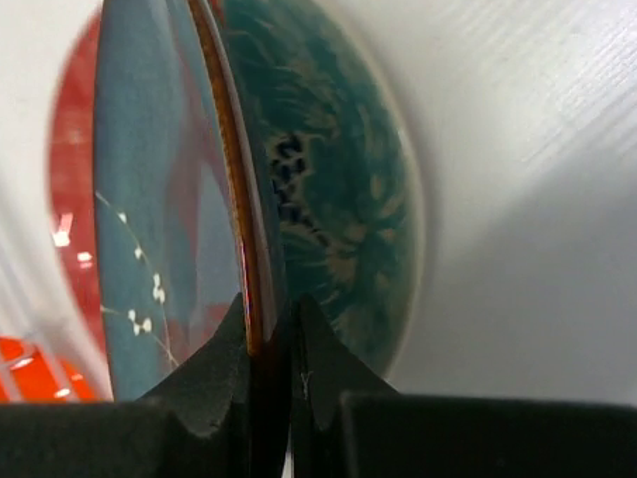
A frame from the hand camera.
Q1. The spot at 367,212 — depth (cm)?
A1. 19cm

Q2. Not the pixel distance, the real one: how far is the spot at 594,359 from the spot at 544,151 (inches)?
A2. 3in

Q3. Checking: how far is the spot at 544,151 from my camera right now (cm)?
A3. 18cm

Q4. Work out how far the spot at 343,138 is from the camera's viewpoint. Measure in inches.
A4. 8in

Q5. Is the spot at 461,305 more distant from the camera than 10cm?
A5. yep

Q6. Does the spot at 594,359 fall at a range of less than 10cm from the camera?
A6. nope

